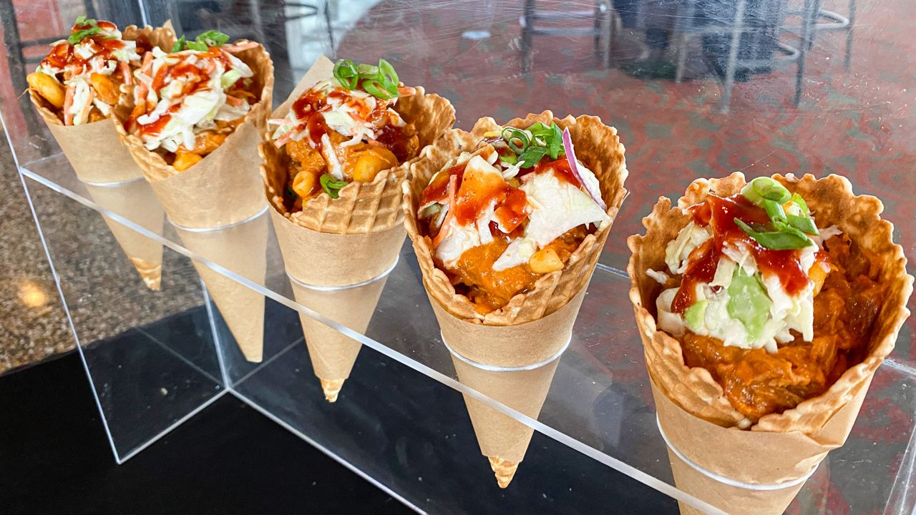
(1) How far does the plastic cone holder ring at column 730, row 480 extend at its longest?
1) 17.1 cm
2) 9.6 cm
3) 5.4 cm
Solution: 3
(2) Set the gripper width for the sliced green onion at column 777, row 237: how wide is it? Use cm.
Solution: 0.9 cm
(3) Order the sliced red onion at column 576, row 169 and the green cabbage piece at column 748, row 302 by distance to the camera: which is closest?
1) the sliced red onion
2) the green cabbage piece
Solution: 2
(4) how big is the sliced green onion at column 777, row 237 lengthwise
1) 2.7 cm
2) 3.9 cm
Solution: 1
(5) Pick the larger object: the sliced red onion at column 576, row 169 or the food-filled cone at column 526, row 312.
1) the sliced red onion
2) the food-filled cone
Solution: 2
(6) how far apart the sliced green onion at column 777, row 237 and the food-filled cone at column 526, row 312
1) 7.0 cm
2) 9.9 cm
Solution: 2
